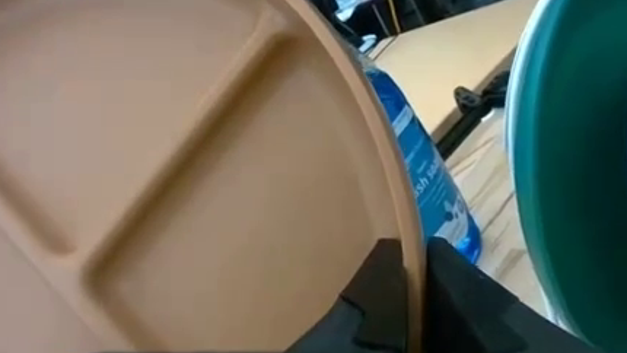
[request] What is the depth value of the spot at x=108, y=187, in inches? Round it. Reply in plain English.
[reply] The z-distance from the camera to the spot at x=108, y=187 is 5in.
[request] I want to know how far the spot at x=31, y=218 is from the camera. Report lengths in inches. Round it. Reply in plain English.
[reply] The spot at x=31, y=218 sits 6in from the camera.
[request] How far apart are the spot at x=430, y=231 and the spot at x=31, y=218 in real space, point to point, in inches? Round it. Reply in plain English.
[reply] The straight-line distance between the spot at x=430, y=231 and the spot at x=31, y=218 is 13in.
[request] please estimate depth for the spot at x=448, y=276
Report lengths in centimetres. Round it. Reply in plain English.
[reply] From the viewpoint of this photo, the spot at x=448, y=276 is 8cm away.
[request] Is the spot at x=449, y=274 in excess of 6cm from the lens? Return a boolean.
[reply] true
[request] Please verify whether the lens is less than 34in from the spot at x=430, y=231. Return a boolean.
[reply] true
